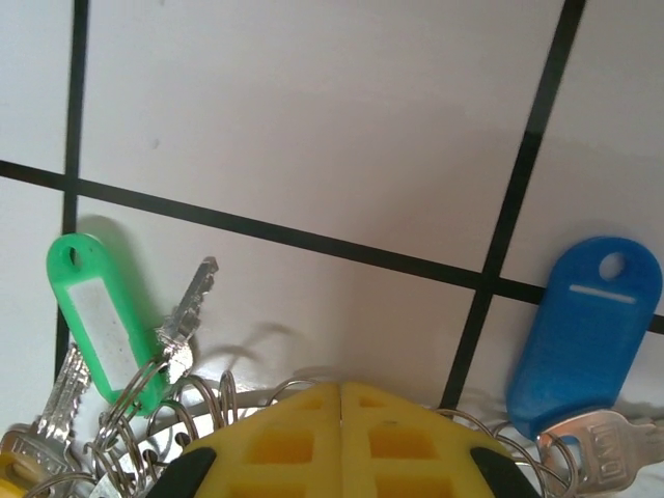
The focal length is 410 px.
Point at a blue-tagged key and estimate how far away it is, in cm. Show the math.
Position in the image: (600, 300)
Endpoints: (554, 423), (623, 238)
Apparent span = √((623 - 554)² + (423 - 238)²) = 197 px
Physical span ≈ 4.4 cm
Distance = focal length × physical span / apparent span = 410 × 4.4 / 197 = 9.2 cm
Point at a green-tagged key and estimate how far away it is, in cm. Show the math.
Position in the image: (114, 341)
Endpoints: (57, 240), (133, 374)
Apparent span = √((133 - 57)² + (374 - 240)²) = 154 px
Physical span ≈ 3.9 cm
Distance = focal length × physical span / apparent span = 410 × 3.9 / 154 = 10.4 cm
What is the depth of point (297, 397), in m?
0.081
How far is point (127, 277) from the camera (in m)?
0.101
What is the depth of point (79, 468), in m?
0.115
